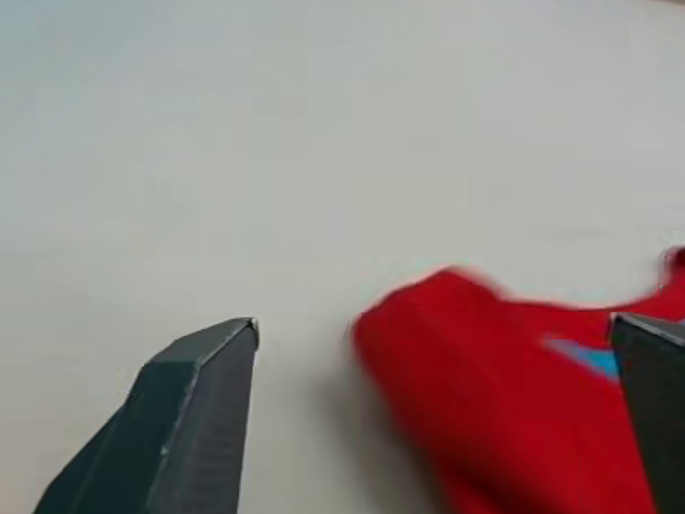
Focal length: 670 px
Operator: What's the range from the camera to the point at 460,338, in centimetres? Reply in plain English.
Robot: The point at 460,338 is at a depth of 15.7 centimetres.
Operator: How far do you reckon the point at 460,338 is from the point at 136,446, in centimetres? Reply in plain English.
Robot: Going straight from the point at 460,338 to the point at 136,446 covers 10.3 centimetres.
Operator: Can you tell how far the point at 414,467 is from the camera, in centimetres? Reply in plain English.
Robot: In this image, the depth of the point at 414,467 is roughly 14.5 centimetres.
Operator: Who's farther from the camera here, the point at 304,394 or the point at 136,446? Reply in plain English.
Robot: Between the point at 304,394 and the point at 136,446, the greater distance from the camera belongs to the point at 304,394.
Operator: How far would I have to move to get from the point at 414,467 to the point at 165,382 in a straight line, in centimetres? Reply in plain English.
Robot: Taking depth into account, the point at 414,467 and the point at 165,382 are 8.7 centimetres apart.
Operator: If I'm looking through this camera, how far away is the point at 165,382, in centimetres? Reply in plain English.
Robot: The image puts the point at 165,382 at a depth of 7.3 centimetres.
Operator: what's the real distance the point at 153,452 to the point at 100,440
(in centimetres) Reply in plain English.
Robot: As the crow flies, the point at 153,452 to the point at 100,440 is 0.7 centimetres.
